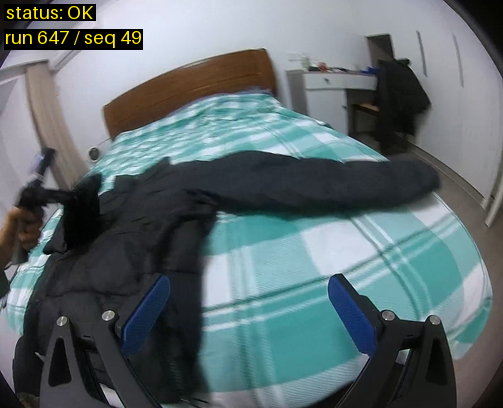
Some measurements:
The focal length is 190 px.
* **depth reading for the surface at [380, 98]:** 1.16 m
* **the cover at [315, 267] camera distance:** 0.21 m
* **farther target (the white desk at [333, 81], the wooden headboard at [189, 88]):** the wooden headboard
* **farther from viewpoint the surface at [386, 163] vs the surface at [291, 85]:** the surface at [291, 85]
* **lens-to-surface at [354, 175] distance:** 0.29 m
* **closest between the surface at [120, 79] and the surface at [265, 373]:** the surface at [265, 373]
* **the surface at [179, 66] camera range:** 1.44 m
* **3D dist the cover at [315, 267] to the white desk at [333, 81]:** 1.81 m
